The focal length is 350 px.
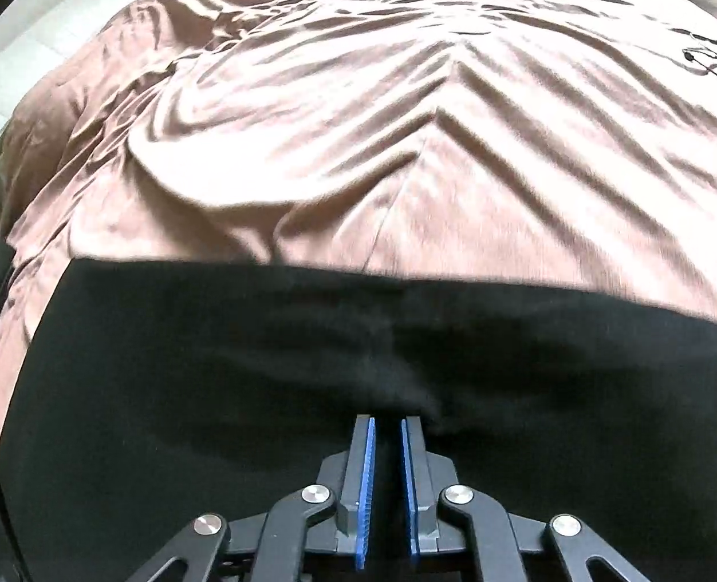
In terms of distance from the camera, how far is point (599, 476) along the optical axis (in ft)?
0.276

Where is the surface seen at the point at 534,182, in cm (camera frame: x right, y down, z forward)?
(8.2, -5.4, 15.5)

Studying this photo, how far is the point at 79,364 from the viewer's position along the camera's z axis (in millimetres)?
154

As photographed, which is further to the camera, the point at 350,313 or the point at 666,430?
the point at 350,313

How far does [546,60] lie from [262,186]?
0.716 feet

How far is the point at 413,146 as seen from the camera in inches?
7.28

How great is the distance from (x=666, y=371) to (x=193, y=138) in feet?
1.087

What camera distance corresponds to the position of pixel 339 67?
249mm

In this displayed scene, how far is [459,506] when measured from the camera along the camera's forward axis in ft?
0.220

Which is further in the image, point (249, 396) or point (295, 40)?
point (295, 40)

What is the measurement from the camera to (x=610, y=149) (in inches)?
6.23

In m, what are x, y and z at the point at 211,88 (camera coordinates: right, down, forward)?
(-0.145, -0.199, 0.293)

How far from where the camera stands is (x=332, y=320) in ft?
0.437

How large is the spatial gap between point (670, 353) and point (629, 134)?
0.149 metres

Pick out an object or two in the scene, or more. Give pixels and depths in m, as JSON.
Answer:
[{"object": "bed", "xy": [451, 151], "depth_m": 0.177}]

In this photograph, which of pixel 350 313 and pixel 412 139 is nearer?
pixel 350 313

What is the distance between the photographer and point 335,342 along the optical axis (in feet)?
0.424

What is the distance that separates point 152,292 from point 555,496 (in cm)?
18.9
